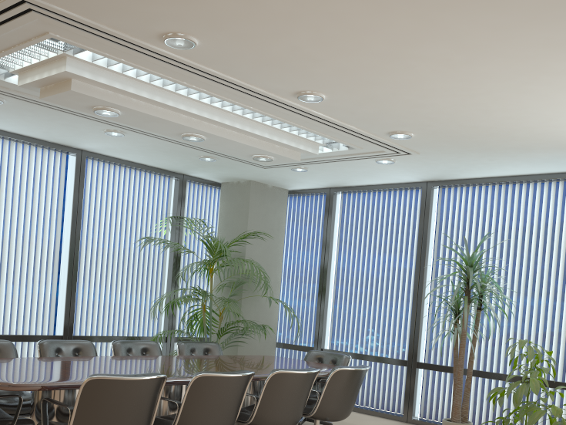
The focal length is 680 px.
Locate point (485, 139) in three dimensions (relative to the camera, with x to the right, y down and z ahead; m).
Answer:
(1.85, -0.65, 6.47)

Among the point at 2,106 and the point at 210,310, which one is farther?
the point at 210,310

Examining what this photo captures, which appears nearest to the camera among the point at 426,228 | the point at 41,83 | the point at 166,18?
the point at 166,18

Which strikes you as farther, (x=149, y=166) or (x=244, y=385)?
(x=149, y=166)

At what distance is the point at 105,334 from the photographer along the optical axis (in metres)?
8.58

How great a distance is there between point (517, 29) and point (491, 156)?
325 cm

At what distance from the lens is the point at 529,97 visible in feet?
17.1

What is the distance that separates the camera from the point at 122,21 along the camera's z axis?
14.1 feet

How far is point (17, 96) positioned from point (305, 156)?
3.13m

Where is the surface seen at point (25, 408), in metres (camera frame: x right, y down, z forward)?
(-2.15, 1.61, 5.40)

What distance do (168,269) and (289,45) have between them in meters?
5.45

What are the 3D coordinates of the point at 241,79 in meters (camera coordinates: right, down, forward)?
(-0.31, -0.98, 5.23)

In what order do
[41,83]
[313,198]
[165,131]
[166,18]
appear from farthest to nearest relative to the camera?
[313,198], [165,131], [41,83], [166,18]

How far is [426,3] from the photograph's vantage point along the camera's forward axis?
3.78m

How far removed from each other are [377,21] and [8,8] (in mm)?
2181

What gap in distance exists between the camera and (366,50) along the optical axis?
4497 millimetres

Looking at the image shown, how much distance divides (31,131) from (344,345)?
4839mm

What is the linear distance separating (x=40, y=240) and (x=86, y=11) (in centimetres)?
441

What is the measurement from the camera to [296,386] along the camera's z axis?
558cm

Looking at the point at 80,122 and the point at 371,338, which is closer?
the point at 80,122

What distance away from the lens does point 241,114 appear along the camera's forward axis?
20.5ft

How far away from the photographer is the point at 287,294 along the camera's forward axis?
10160mm

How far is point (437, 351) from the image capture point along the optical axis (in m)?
8.38
